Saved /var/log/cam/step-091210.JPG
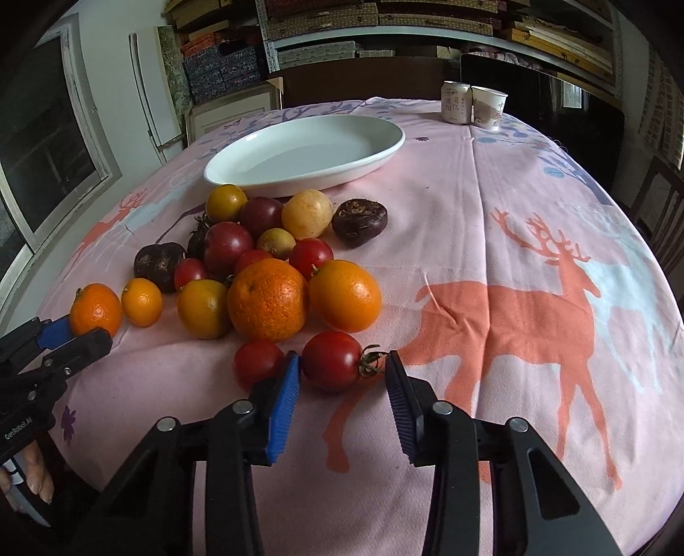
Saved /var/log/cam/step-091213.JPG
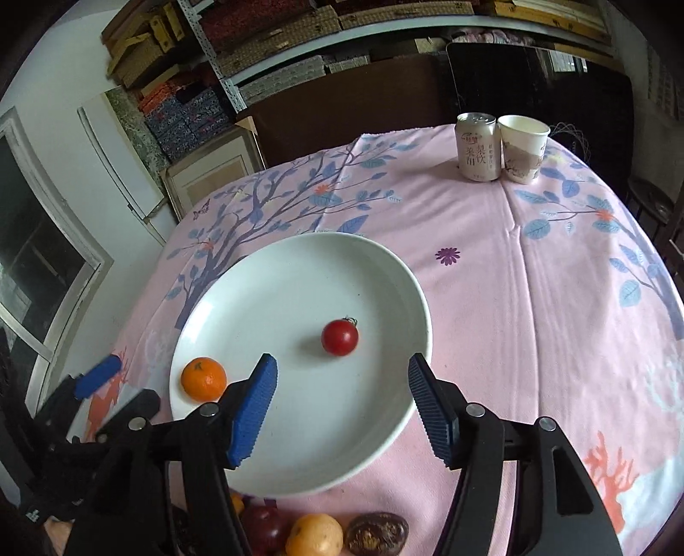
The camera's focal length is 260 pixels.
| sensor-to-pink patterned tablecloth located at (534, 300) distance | 0.188 m |
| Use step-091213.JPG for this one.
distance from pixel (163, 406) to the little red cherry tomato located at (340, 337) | 0.247 m |
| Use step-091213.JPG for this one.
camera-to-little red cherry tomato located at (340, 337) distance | 0.203 m |
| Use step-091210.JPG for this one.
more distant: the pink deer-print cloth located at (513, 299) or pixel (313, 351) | The pink deer-print cloth located at (513, 299) |
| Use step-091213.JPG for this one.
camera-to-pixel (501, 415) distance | 0.147 m |
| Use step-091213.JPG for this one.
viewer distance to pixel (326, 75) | 0.791 m |
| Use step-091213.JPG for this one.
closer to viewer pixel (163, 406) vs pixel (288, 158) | Pixel (163, 406) |
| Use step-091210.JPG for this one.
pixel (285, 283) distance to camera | 0.129 m |
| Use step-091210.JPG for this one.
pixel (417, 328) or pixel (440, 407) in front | Pixel (440, 407) |
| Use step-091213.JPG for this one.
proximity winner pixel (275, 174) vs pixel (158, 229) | Pixel (275, 174) |
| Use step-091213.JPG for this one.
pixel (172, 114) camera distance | 0.957 m |
